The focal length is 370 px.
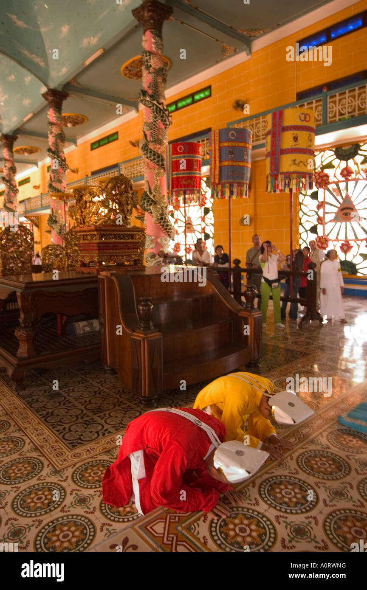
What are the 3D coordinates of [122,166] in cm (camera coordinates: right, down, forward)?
(-214, -449, 1286)

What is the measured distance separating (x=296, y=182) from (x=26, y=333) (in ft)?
15.1

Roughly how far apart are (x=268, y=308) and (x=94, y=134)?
41.2 ft

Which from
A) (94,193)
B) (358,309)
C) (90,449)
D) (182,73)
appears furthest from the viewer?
(182,73)

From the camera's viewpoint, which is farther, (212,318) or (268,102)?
(268,102)

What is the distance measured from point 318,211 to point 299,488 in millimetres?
7992

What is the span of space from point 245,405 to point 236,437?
0.60 feet

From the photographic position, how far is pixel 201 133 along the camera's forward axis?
10.9 m

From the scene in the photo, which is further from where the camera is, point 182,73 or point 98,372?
point 182,73

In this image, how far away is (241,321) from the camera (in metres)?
3.69

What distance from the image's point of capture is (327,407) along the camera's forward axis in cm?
280

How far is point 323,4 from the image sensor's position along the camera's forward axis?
25.6 feet

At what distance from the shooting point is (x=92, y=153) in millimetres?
16250

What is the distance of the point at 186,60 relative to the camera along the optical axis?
1003 cm

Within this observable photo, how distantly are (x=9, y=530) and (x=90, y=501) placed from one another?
36cm

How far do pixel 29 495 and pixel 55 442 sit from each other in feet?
1.76

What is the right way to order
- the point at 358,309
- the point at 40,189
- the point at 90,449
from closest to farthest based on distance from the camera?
the point at 90,449 → the point at 358,309 → the point at 40,189

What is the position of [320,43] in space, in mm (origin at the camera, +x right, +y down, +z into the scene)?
(2970, -5474, 8039)

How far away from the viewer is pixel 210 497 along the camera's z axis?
1748 mm

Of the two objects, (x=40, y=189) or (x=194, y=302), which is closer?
(x=194, y=302)

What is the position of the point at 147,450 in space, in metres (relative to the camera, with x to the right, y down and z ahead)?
(-0.17, 0.75, 1.77)

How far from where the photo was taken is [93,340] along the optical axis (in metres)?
3.85

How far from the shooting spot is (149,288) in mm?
3781
